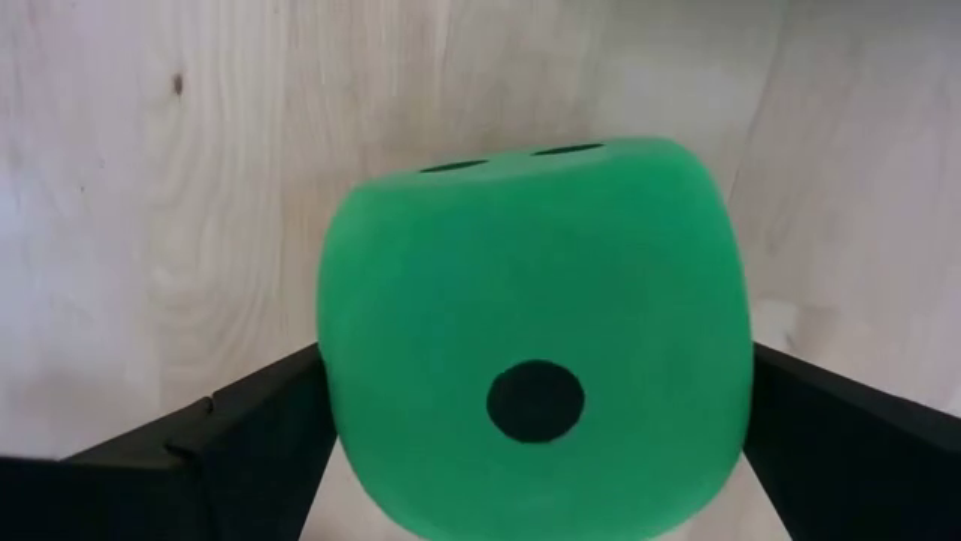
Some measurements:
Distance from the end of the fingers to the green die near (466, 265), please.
approximately 4.0 centimeters
